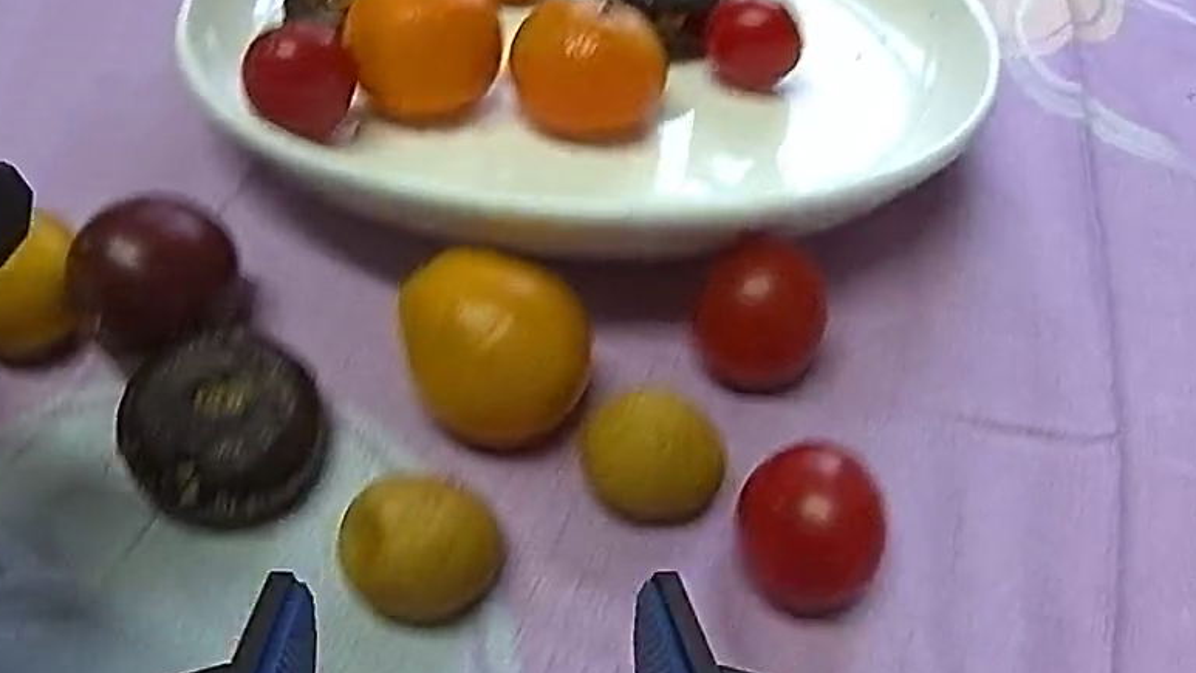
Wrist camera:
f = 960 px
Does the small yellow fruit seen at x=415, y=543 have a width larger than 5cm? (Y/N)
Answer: N
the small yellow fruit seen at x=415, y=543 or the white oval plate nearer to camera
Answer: The small yellow fruit is closer.
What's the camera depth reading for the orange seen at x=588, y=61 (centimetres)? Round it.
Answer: About 24cm.
